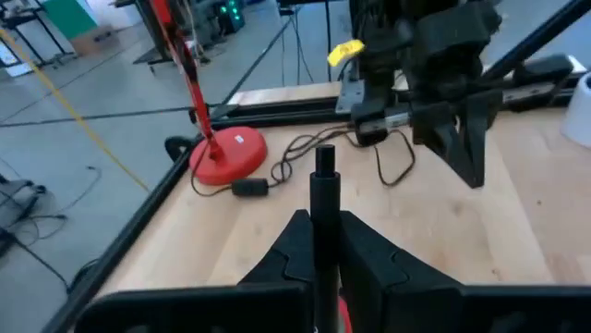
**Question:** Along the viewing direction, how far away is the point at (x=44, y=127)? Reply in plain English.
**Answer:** Along the camera's viewing axis, the point at (x=44, y=127) is 358.5 centimeters out.

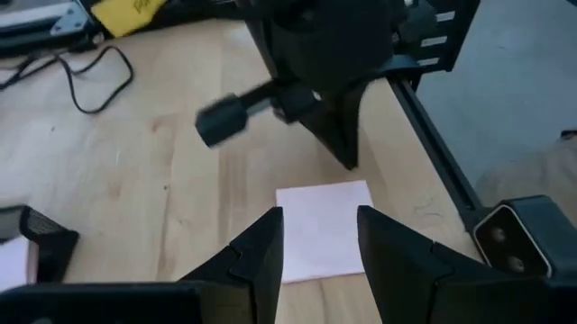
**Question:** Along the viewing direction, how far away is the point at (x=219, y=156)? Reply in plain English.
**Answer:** Along the camera's viewing axis, the point at (x=219, y=156) is 28.4 centimeters out.

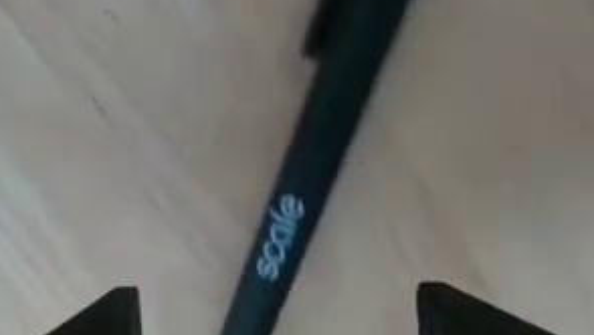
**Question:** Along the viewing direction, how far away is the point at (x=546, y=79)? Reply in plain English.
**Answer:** Along the camera's viewing axis, the point at (x=546, y=79) is 11.1 centimeters out.

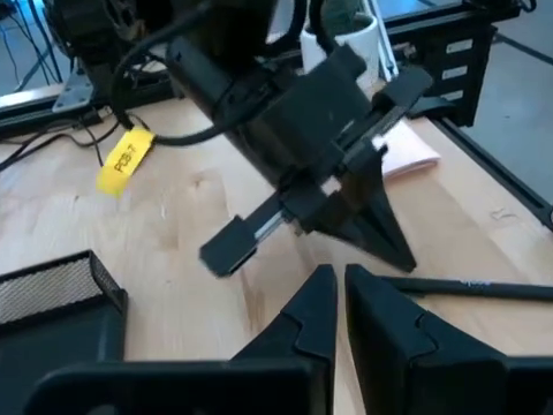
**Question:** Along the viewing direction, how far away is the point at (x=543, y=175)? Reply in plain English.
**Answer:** Along the camera's viewing axis, the point at (x=543, y=175) is 133.5 centimeters out.

